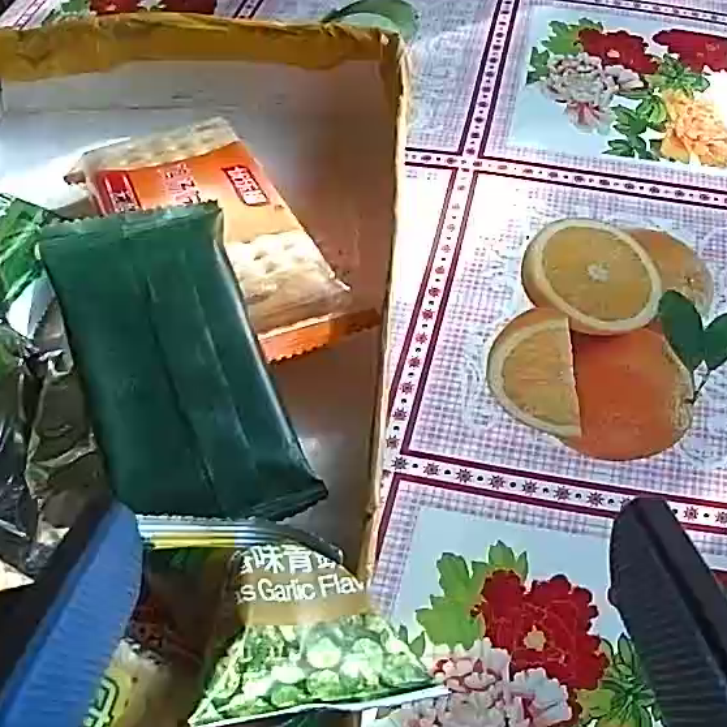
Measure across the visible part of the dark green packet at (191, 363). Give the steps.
Actual size ≈ 4.4 cm
Edges: (88, 398), (256, 342)
Size in pixels = √((256 - 88)² + (398 - 342)²) = 177 px
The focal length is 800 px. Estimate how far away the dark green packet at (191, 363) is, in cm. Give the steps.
Depth = focal length · actual size / size in pixels = 800 · 4.4 / 177 = 19.9 cm
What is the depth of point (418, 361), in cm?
24.5
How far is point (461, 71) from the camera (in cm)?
32.2
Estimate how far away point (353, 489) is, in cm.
21.0
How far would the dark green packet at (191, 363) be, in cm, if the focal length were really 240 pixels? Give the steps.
Depth = focal length · actual size / size in pixels = 240 · 4.4 / 177 = 6.0 cm
